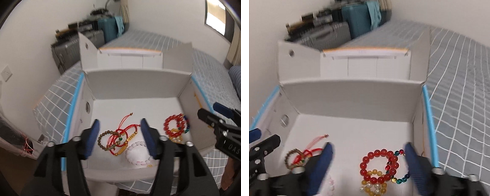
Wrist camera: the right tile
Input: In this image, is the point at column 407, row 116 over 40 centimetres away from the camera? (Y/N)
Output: N
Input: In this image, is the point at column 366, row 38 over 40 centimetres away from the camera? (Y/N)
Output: Y
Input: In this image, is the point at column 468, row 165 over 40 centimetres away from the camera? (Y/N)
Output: N
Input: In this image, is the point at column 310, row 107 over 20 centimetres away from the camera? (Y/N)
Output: Y
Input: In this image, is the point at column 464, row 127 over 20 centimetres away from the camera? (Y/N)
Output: Y
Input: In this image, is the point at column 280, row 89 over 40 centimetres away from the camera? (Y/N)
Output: N
